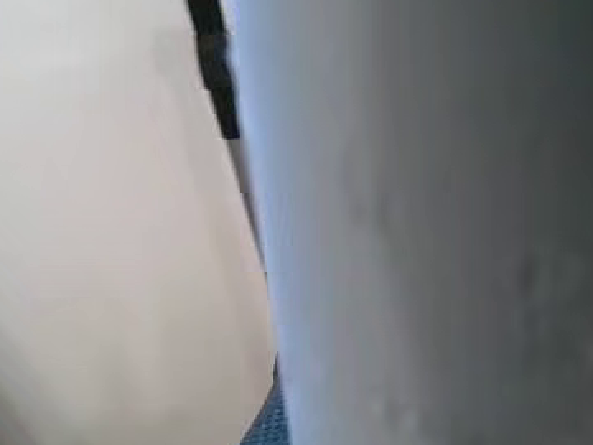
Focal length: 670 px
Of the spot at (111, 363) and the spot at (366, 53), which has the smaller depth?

spot at (366, 53)

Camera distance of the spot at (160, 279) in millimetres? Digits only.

580

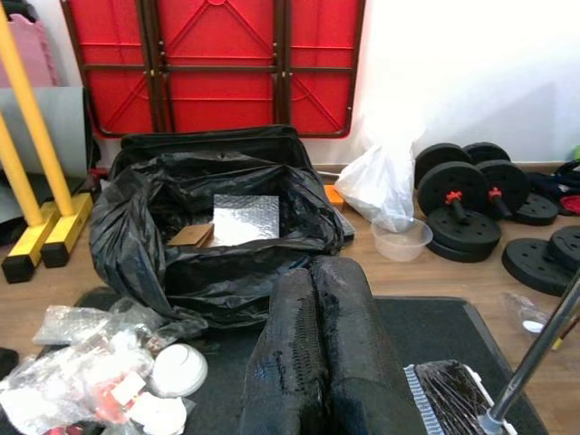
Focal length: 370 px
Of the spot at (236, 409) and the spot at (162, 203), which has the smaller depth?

spot at (236, 409)

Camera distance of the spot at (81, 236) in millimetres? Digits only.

1072

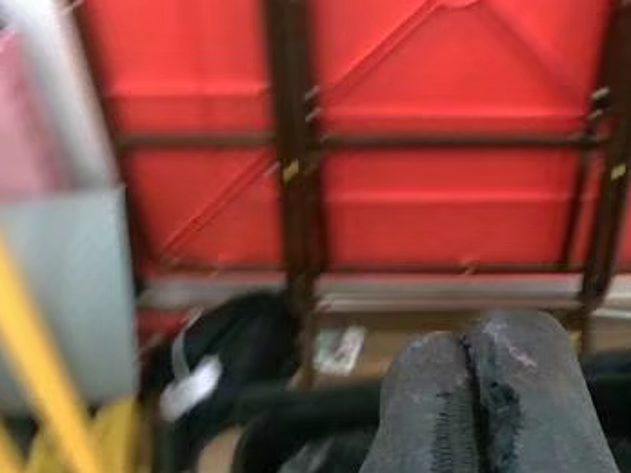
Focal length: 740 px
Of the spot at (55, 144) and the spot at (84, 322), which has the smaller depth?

spot at (84, 322)

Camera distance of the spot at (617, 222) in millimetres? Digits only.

867

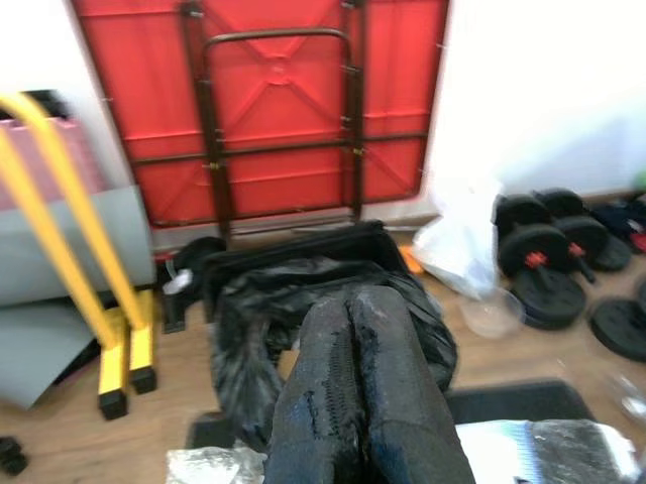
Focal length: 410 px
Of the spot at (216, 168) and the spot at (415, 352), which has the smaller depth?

spot at (415, 352)

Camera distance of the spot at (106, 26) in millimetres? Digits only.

880

